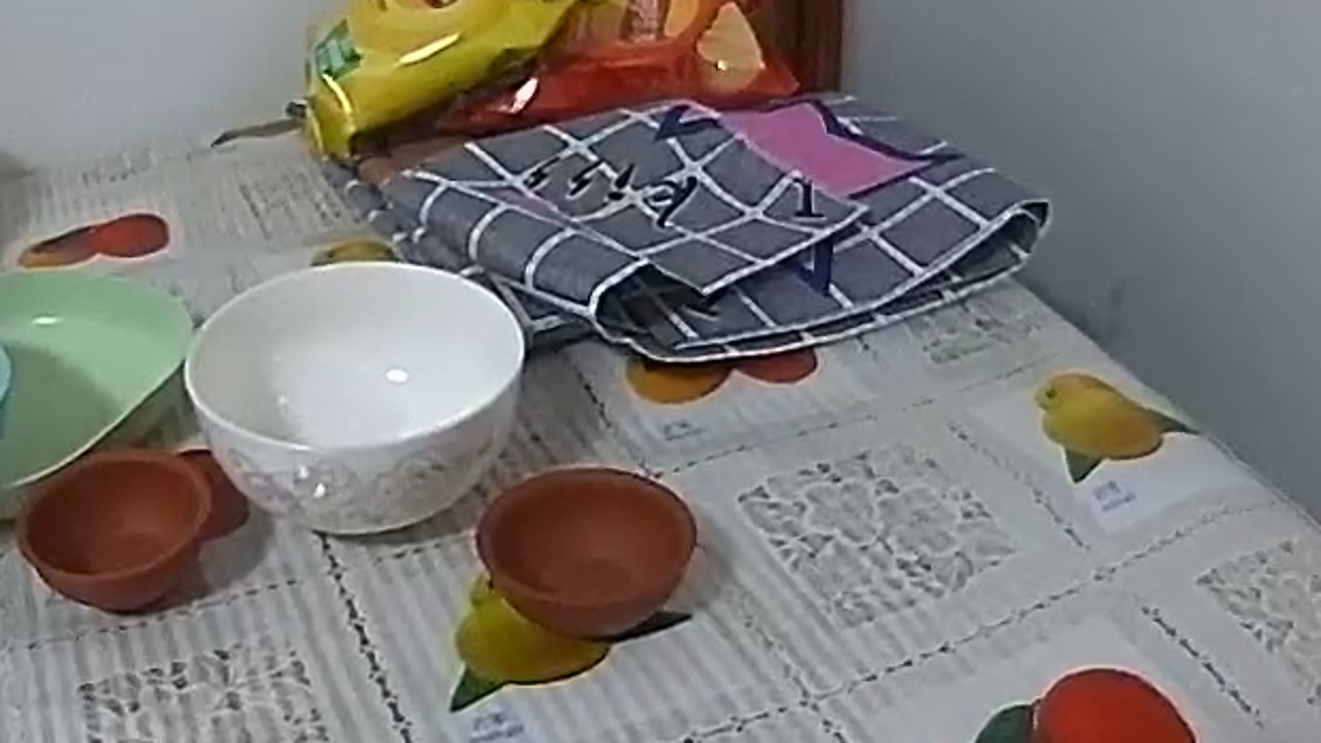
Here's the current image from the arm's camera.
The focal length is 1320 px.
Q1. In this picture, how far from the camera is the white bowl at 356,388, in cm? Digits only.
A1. 51.2

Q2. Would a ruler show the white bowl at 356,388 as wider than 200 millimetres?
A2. No.

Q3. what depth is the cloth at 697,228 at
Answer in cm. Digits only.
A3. 58.9

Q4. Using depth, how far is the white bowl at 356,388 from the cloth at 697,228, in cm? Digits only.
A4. 17.9

